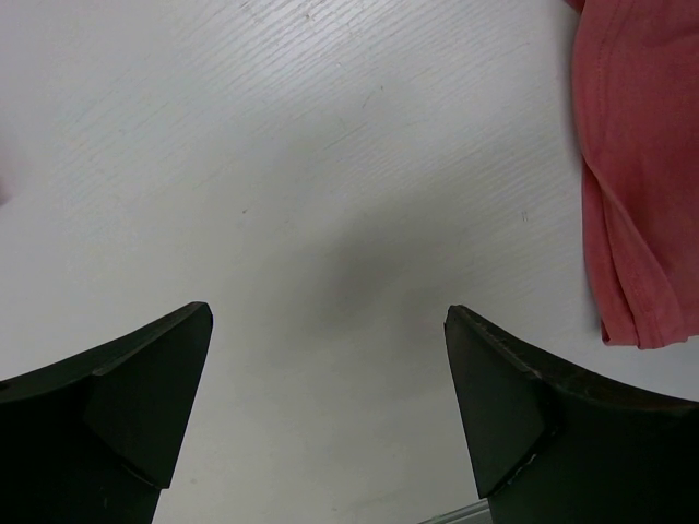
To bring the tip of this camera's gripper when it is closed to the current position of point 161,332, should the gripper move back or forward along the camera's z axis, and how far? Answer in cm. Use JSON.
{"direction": "back", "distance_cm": 3.7}

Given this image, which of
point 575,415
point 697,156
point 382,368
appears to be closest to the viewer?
point 575,415

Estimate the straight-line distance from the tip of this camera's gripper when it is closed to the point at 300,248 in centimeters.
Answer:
13.1

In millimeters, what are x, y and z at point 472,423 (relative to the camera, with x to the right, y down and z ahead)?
(37, 44, 119)

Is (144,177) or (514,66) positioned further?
(144,177)

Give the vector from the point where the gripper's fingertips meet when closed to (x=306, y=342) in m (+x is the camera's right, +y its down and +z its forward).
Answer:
(-0.019, 0.036, 0.151)

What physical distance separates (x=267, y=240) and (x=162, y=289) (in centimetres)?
8.5

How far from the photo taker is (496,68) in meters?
0.228

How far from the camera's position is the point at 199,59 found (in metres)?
0.239

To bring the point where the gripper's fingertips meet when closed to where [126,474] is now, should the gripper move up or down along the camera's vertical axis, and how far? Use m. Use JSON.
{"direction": "down", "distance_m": 0.030}

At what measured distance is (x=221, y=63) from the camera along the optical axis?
0.239 meters

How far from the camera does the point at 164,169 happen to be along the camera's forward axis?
26.4 cm

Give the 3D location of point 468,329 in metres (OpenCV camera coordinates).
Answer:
(0.036, 0.018, 0.123)

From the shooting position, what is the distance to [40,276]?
0.300 m

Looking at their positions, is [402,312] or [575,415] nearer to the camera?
[575,415]

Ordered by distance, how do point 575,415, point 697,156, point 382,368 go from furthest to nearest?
1. point 382,368
2. point 697,156
3. point 575,415

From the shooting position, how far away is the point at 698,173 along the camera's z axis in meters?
0.228

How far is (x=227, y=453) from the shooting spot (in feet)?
1.138

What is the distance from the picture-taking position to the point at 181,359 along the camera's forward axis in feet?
0.413

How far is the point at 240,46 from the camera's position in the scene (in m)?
0.235

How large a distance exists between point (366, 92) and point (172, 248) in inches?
6.25

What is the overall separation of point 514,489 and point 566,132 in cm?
21.0

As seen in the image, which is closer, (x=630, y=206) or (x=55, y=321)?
(x=630, y=206)

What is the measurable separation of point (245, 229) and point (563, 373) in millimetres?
221

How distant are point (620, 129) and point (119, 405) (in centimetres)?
26.5

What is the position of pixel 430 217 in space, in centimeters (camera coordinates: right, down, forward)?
(5.4, -2.9, 26.1)

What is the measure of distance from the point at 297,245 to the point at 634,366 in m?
0.238
